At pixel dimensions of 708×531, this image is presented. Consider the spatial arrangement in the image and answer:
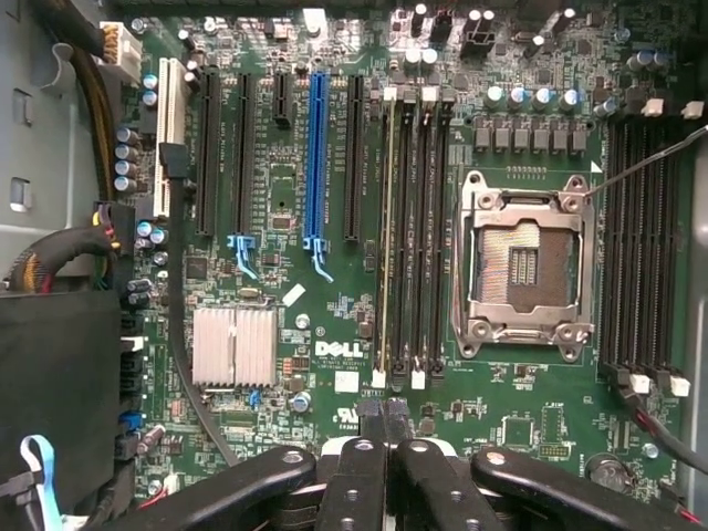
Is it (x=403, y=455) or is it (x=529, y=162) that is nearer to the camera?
(x=403, y=455)

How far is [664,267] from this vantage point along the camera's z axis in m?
0.23

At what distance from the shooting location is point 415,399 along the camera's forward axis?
0.796 feet

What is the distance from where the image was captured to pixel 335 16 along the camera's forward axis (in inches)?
9.60

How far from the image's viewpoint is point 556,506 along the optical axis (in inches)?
3.42

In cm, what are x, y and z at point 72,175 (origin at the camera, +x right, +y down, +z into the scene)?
(-14.5, -5.0, 22.4)

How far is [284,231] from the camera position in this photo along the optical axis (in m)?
0.24

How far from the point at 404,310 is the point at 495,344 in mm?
54

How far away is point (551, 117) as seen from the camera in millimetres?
239

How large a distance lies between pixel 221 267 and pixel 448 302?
129 millimetres

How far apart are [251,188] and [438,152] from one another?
0.348 ft

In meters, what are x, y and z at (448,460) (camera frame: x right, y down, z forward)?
(0.024, 0.047, 0.107)

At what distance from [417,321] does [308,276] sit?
2.59 inches

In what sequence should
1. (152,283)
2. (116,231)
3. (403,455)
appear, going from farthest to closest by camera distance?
(152,283) → (116,231) → (403,455)

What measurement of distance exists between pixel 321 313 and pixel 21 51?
0.603 feet

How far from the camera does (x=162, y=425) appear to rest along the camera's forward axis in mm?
249

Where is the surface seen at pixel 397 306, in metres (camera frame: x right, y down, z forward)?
(0.025, 0.020, 0.240)

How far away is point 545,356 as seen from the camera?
9.47 inches

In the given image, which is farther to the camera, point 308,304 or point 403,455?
point 308,304

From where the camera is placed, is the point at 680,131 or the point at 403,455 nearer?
the point at 403,455

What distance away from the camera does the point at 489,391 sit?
0.793ft

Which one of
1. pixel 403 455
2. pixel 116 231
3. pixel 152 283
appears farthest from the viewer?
pixel 152 283

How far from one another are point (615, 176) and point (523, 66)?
0.08m
